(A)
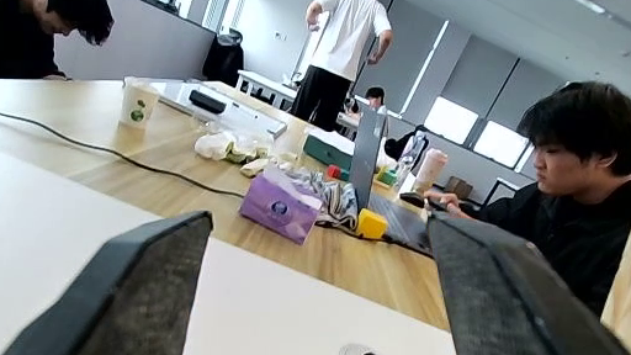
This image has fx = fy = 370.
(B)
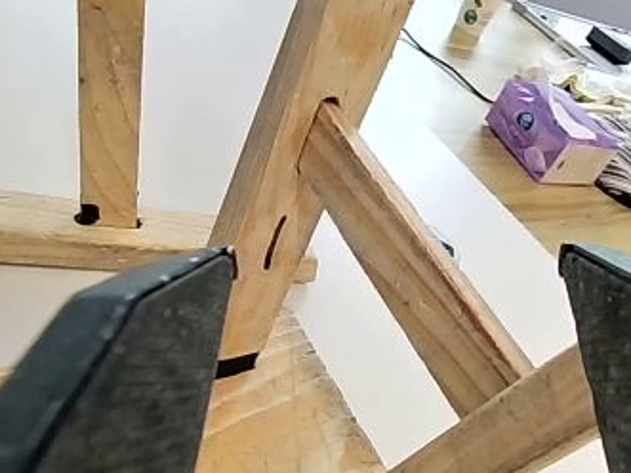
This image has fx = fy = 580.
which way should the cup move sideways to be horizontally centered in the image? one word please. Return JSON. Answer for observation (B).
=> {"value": "left"}
